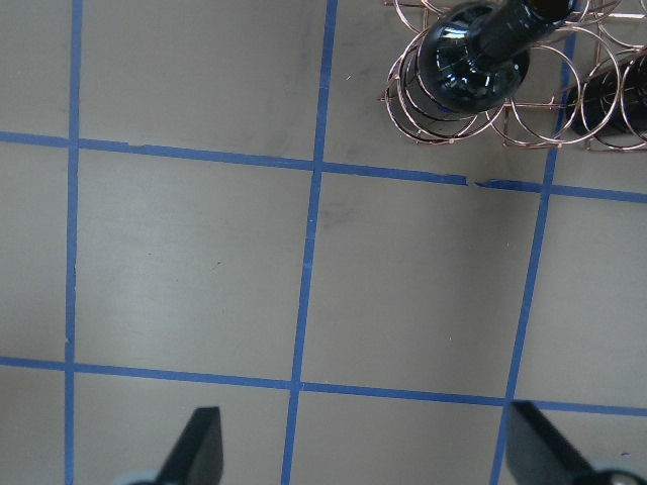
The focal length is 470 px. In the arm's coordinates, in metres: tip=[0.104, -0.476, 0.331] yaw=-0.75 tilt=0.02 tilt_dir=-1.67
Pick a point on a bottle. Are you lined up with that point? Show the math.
Bottle: pixel (603, 85)
Where the gripper would land: (334, 263)
Gap right in the image ≈ 0.224 m
Gap up in the image ≈ 0.161 m
Image right, in the arm's axes = (cos(yaw), sin(yaw)) = (cos(-0.75), sin(-0.75)) = (0.732, -0.682)
Image up, in the arm's axes = (-sin(yaw), cos(yaw)) = (0.682, 0.732)
Move = gap right · image right + gap up · image up = 0.224 · (0.732, -0.682) + 0.161 · (0.682, 0.732) = (0.274, -0.035) m
Target = tip + move = (0.104, -0.476) + (0.274, -0.035) = (0.378, -0.511) m
Length of the move = √(0.274² + (-0.035)²) = 0.276 m
Lined up (within 0.02 m)? 0.276 ≥ 0.02, so no
